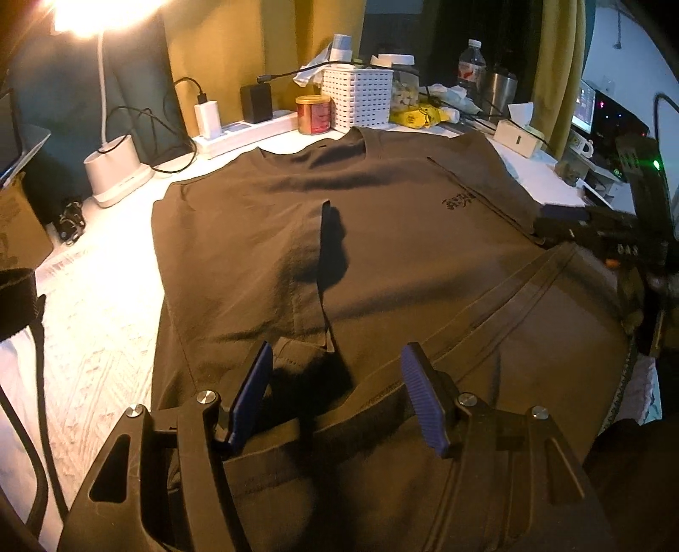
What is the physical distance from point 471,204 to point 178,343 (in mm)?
302

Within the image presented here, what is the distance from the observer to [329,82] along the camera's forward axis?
0.338 meters

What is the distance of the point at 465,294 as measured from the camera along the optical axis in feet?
0.590

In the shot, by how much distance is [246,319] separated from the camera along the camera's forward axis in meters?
0.153

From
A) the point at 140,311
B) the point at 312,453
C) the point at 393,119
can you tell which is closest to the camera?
the point at 312,453

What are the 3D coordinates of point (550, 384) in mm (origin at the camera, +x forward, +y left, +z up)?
(128, -151, -74)

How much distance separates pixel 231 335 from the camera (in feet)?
0.480

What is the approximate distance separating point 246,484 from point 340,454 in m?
0.051

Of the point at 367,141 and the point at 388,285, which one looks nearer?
the point at 388,285

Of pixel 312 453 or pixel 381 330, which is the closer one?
pixel 312 453

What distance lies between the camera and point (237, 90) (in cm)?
32.2

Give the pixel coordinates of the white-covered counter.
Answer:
(98, 306)

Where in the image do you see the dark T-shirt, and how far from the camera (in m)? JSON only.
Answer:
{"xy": [425, 255], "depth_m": 0.204}

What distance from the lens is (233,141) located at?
334 millimetres

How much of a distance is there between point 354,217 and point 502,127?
0.433m

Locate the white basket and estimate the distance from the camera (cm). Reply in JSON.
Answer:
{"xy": [361, 102], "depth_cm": 34.1}

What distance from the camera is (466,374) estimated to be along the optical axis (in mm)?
137

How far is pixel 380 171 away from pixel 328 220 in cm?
10.4

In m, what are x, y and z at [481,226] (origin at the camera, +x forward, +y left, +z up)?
(0.234, -0.147, 0.056)

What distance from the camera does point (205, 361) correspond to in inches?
5.22
